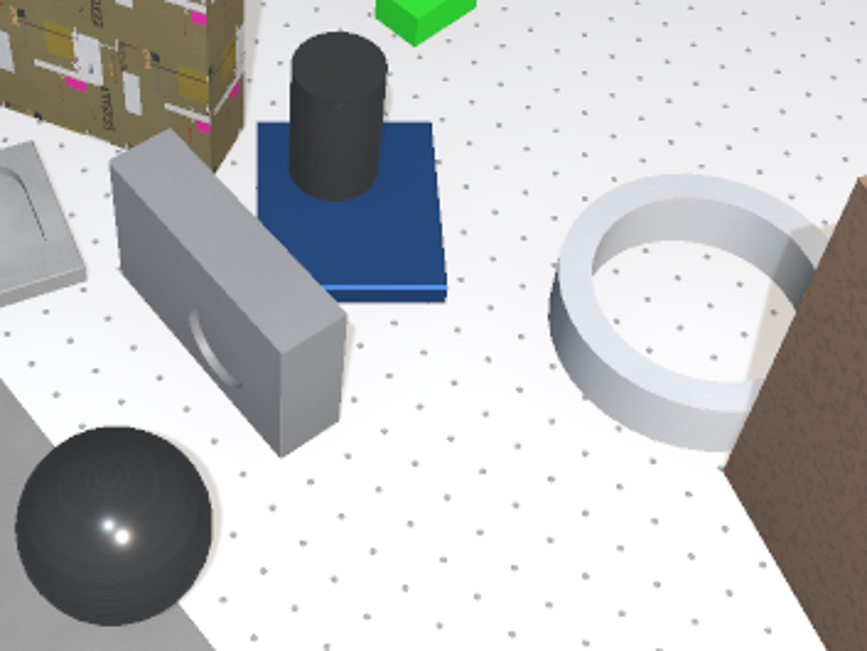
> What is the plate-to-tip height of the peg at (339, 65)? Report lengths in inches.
2.0
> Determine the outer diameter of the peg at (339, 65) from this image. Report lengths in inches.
1.3
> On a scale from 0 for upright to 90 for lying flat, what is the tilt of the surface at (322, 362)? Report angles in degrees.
0
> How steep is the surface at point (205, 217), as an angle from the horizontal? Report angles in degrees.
0
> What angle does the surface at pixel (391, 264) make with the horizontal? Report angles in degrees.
0
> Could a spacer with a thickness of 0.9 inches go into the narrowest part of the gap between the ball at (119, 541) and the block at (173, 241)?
Yes
